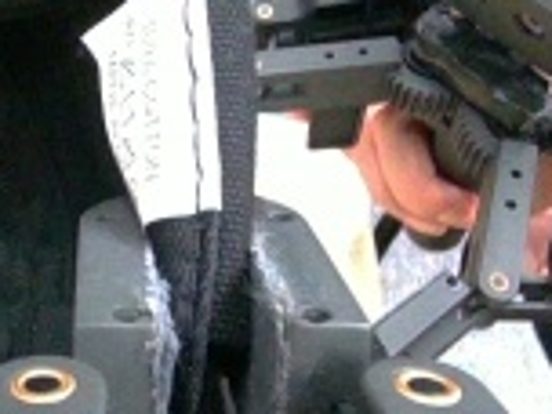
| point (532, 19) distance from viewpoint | 21.1 centimeters. |
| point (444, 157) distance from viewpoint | 27.8 centimeters. |
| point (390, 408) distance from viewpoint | 7.0 centimeters. |
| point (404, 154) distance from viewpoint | 28.3 centimeters. |
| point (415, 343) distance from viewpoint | 20.1 centimeters. |
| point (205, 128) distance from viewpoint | 9.2 centimeters. |
